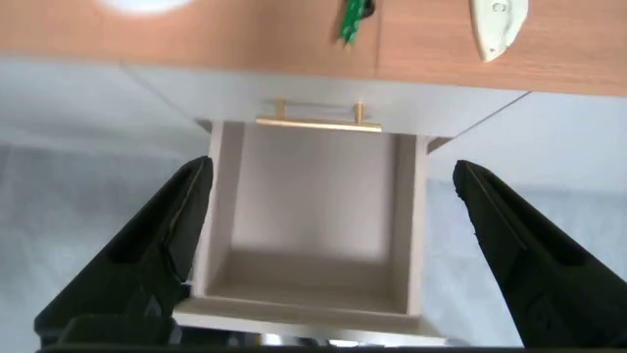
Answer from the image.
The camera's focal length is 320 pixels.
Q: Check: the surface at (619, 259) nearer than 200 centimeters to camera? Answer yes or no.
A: Yes
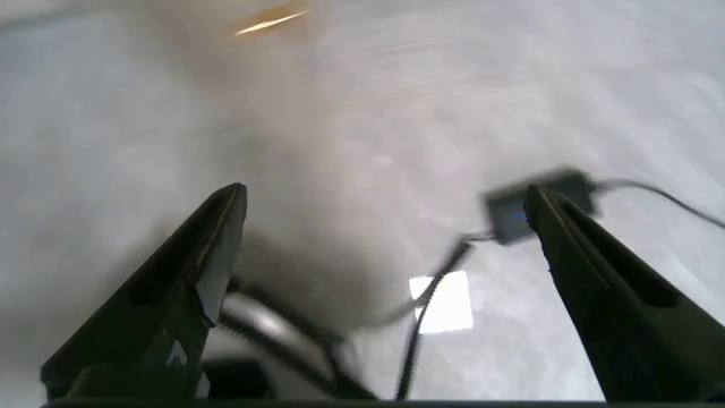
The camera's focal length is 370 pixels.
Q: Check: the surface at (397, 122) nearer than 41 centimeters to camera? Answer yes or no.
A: No
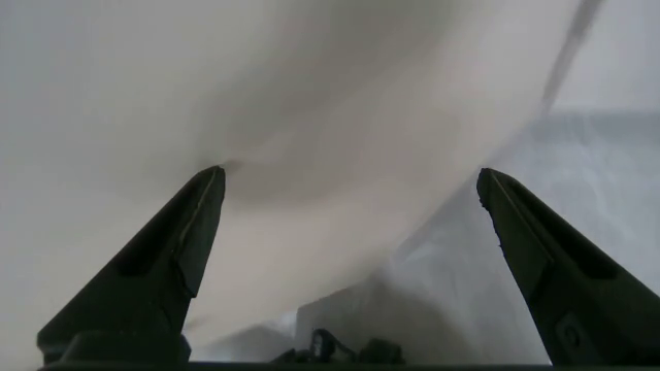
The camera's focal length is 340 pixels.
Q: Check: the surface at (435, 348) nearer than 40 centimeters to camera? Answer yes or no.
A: No
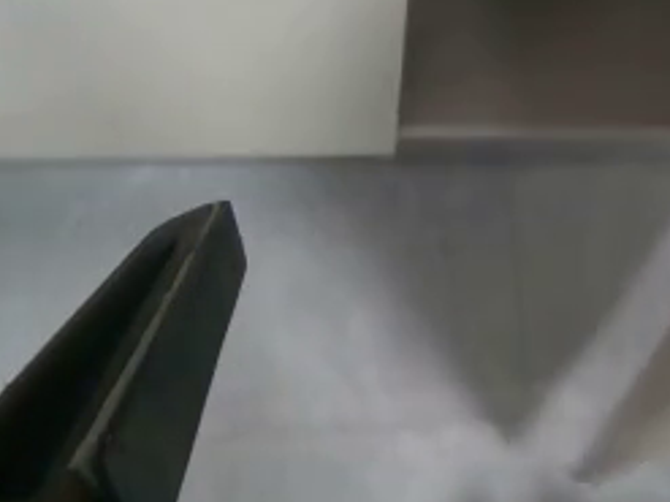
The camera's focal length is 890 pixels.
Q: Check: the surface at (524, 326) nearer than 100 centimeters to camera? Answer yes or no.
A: Yes
